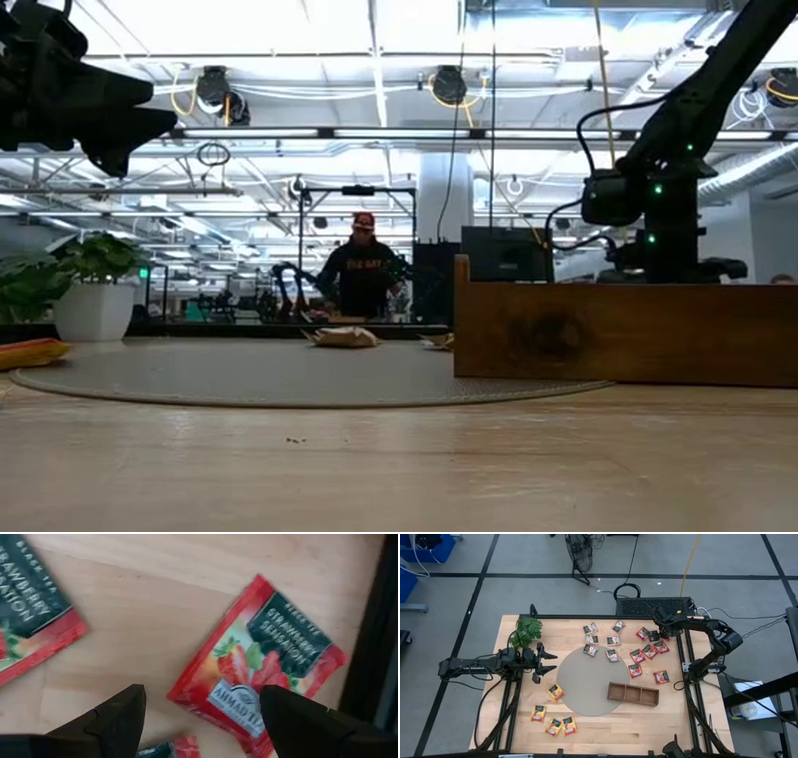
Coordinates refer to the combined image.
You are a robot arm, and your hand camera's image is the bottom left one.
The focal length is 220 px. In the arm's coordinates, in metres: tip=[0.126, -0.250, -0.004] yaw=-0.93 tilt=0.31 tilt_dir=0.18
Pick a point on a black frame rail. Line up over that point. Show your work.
Black frame rail: pixel (386, 629)
Going straight down, the gripper lands at: (202, 689)
Error right in the picture ≈ 0.094 m
Error up in the picture ≈ 0.029 m
Picture right, in the arm's axes = (cos(yaw), sin(yaw)) = (cos(-0.93), sin(-0.93)) = (0.598, -0.802)
Picture up, in the arm's axes = (-sin(yaw), cos(yaw)) = (0.802, 0.598)
Move = error right × picture right + error up × picture up = 0.094 × (0.598, -0.802) + 0.029 × (0.802, 0.598) = (0.079, -0.058) m
Target = tip + move = (0.126, -0.250) + (0.079, -0.058) = (0.205, -0.308) m
Length of the move = √(0.079² + (-0.058)²) = 0.098 m
Lined up before the move (within 0.02 m)? 0.098 ≥ 0.02, so no
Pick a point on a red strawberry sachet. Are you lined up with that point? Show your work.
Red strawberry sachet: pixel (259, 674)
Going straight down, the gripper lands at: (202, 689)
Error right in the picture ≈ 0.030 m
Error up in the picture ≈ 0.006 m
Picture right, in the arm's axes = (cos(yaw), sin(yaw)) = (cos(-0.93), sin(-0.93)) = (0.598, -0.802)
Picture up, in the arm's axes = (-sin(yaw), cos(yaw)) = (0.802, 0.598)
Move = error right × picture right + error up × picture up = 0.030 × (0.598, -0.802) + 0.006 × (0.802, 0.598) = (0.023, -0.020) m
Target = tip + move = (0.126, -0.250) + (0.023, -0.020) = (0.149, -0.270) m
Length of the move = √(0.023² + (-0.020)²) = 0.030 m
Lined up (within 0.02 m)? 0.030 ≥ 0.02, so no
